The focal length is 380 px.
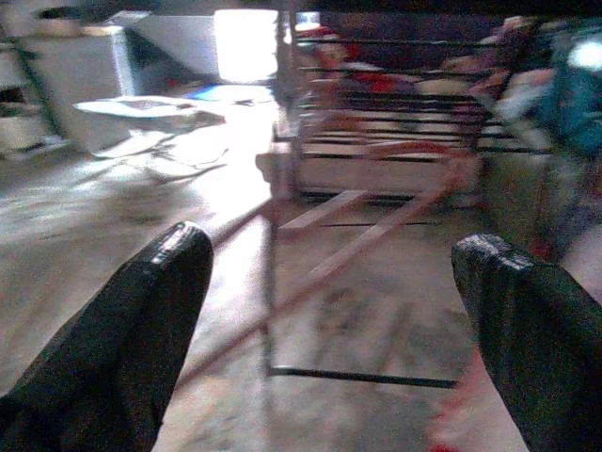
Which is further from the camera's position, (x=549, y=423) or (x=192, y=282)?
(x=192, y=282)

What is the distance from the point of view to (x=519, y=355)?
7.5 cm

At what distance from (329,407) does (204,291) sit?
828 millimetres

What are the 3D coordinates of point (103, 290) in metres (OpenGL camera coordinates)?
(-0.036, -0.013, -0.069)

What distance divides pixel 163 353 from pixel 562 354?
72mm

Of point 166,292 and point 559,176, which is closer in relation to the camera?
point 166,292

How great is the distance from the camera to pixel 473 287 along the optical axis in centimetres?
9.1

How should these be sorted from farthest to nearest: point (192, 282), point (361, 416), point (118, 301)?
point (361, 416) → point (192, 282) → point (118, 301)

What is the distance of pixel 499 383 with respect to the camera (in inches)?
3.25

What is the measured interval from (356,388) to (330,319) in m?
0.192

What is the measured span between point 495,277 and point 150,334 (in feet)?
0.232

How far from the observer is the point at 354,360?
2.958 ft

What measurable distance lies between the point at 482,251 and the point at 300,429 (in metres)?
0.827

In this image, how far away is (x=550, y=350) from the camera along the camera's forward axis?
0.219 ft

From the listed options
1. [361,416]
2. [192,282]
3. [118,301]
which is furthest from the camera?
[361,416]

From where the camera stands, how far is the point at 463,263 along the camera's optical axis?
3.84 inches

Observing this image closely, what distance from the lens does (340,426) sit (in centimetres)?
79.9

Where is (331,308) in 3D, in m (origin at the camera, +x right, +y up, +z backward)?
(0.084, -0.235, -1.029)

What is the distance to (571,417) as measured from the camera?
0.208 ft

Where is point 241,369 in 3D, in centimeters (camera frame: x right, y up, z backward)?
(-14.0, -34.9, -89.5)

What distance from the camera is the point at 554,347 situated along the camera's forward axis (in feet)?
0.215

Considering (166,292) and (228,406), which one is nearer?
(166,292)
